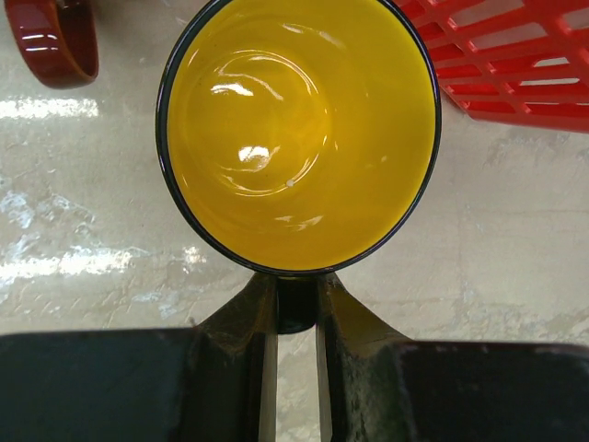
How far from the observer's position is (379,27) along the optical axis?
11.3 cm

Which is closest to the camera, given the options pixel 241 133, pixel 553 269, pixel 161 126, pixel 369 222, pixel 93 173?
pixel 161 126

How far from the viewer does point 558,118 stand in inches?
6.70

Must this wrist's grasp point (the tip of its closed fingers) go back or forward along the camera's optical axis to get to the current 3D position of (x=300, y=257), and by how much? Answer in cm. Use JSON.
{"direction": "back", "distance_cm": 3.1}

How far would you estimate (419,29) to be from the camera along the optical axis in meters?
0.19

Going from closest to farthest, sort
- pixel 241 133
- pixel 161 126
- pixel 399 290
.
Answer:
pixel 161 126 → pixel 241 133 → pixel 399 290

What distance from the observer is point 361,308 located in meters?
0.10

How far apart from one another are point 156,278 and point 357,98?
167mm

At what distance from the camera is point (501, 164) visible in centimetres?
26.8

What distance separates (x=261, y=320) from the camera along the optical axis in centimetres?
8.5

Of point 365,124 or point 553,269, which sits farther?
point 553,269

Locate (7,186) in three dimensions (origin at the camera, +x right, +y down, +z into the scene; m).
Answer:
(-0.166, -0.023, 0.202)

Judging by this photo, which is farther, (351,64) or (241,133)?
(241,133)

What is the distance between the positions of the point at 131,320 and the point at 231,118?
0.15m

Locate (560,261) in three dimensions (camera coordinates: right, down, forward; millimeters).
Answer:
(216, 29, 300)

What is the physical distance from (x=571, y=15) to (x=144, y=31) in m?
0.20

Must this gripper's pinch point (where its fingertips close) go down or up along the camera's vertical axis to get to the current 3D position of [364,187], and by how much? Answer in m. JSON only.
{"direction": "up", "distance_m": 0.033}

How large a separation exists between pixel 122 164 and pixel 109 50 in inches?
2.47

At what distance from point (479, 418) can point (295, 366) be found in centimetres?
25.4

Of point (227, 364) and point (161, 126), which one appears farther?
point (161, 126)

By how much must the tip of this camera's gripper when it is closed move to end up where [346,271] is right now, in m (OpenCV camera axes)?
(0.033, 0.014, 0.110)

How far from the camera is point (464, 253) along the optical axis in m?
0.28

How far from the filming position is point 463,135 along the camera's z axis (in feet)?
0.84

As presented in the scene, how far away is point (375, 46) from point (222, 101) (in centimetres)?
7.2

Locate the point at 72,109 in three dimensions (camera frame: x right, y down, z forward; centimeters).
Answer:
(-12.9, -6.6, 20.1)

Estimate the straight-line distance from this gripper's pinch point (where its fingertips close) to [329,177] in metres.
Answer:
0.04

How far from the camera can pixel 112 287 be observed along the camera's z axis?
0.744 feet
